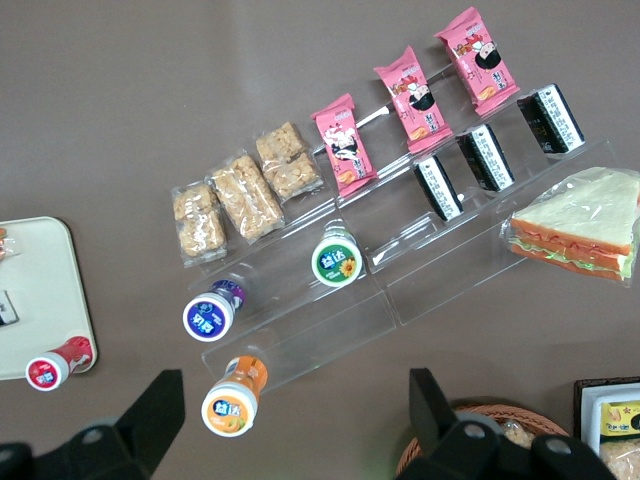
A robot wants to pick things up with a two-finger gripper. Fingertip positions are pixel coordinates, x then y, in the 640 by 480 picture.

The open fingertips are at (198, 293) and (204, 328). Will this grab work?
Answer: No

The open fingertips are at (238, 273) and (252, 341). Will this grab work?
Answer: No

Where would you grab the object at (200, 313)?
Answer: [[193, 288], [237, 331]]

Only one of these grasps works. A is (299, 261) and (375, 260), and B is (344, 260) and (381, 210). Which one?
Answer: A

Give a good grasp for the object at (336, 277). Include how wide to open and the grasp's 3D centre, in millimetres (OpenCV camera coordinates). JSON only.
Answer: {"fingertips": [[305, 252], [368, 262]], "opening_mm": 74, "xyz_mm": [15, 20, 451]}

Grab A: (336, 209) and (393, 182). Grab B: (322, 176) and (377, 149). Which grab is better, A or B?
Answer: B

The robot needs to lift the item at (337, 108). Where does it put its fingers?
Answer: [[322, 158], [368, 140]]

